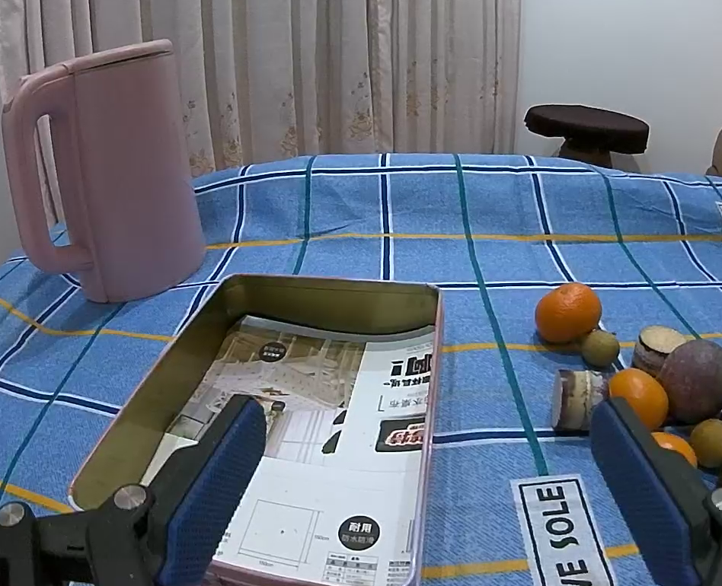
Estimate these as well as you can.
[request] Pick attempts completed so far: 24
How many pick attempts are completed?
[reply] 24 pick attempts have been completed so far.
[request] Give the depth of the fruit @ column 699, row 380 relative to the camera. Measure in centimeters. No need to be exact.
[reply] 20 cm
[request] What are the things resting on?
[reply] They are on a surface covered with a blue checked cloth.
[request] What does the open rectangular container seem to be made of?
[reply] Metal, probably tin
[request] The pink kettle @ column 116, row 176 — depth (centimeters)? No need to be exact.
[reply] 34 cm
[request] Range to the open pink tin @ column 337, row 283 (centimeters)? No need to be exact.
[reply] 30 cm
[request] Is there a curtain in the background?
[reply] Yes, there is.
